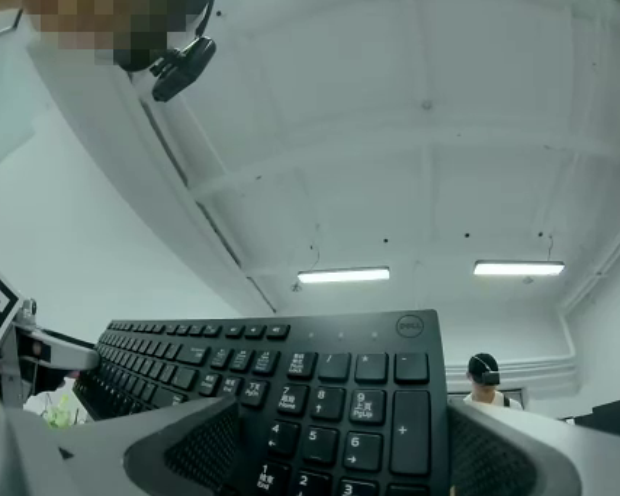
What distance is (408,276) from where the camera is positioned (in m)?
3.114

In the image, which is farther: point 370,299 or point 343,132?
point 370,299

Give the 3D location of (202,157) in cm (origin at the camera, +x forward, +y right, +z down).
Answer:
(275.9, -139.0, -120.2)

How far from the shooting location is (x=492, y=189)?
2.018 meters

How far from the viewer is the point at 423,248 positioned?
276.6cm

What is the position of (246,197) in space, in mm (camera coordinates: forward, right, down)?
(3026, -868, -691)

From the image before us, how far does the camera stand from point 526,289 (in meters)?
2.483

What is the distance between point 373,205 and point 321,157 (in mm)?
862

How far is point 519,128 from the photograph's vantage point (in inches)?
58.05

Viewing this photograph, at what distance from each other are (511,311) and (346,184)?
3271 millimetres

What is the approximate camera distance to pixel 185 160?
283.1 cm

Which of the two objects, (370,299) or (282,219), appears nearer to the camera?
(282,219)

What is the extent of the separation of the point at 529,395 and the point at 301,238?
172.09 inches

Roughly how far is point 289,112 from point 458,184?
1943mm

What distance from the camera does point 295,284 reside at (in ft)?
10.868

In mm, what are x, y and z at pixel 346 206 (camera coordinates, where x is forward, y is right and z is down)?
(2756, 445, -526)

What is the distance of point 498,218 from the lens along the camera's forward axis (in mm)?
2189

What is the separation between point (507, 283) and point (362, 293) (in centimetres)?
242.9

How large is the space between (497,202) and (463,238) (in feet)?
2.137

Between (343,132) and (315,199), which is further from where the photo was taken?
(315,199)

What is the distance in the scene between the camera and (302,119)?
2.182 metres
